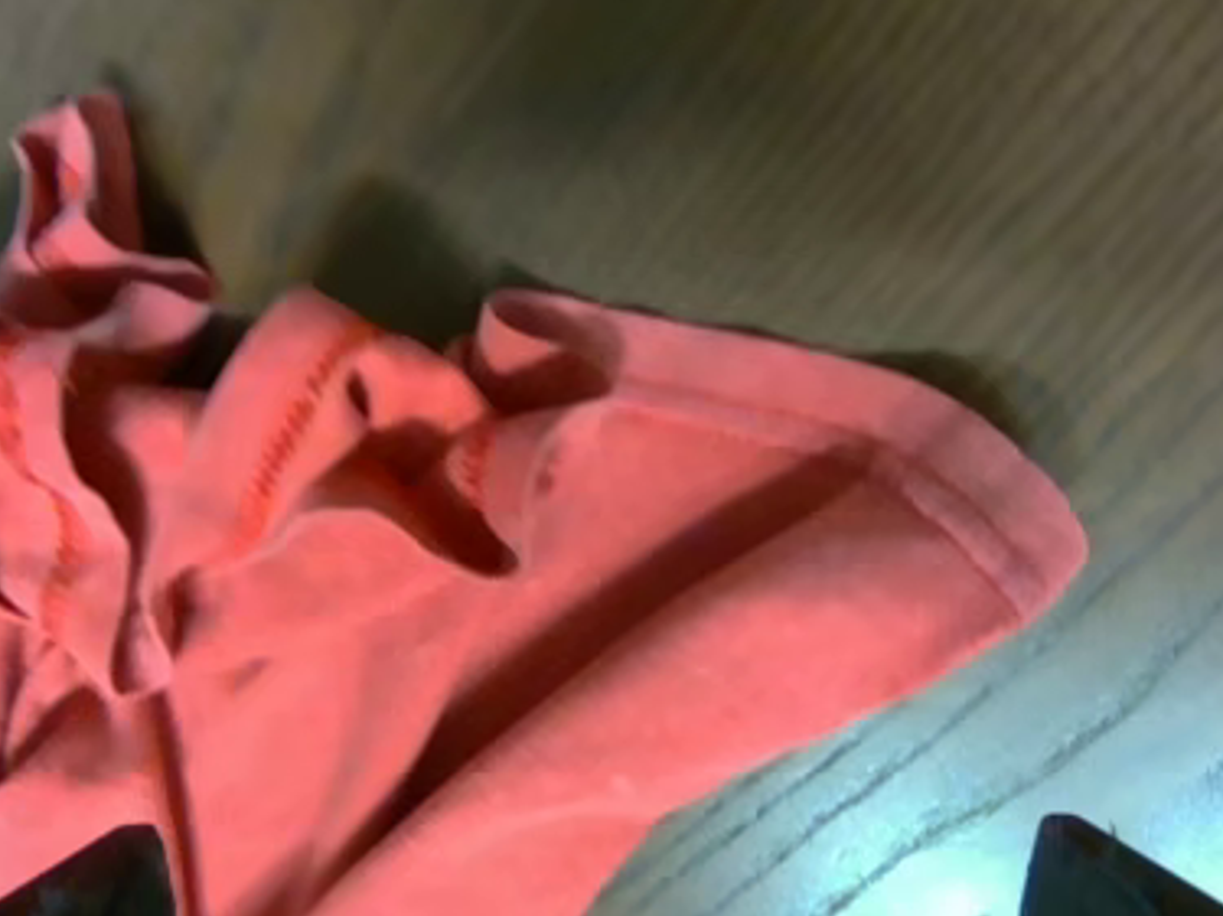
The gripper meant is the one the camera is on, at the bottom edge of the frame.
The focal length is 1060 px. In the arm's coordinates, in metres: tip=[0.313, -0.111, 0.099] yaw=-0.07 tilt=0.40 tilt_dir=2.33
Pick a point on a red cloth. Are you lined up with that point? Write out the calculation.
Red cloth: pixel (373, 611)
Going straight down, the gripper lands at: (758, 636)
Offset right in the picture ≈ -0.080 m
Offset up in the picture ≈ -0.004 m
Picture right, in the arm's axes = (cos(yaw), sin(yaw)) = (cos(-0.07), sin(-0.07)) = (0.998, -0.070)
Picture up, in the arm's axes = (-sin(yaw), cos(yaw)) = (0.070, 0.998)
Move = offset right × picture right + offset up × picture up = -0.080 × (0.998, -0.070) + (-0.004) × (0.070, 0.998) = (-0.080, 0.002) m
New position = tip + move = (0.313, -0.111) + (-0.080, 0.002) = (0.233, -0.109) m
Length of the move = √((-0.080)² + 0.002²) = 0.080 m
Lined up (within 0.02 m)? 0.080 ≥ 0.02, so no
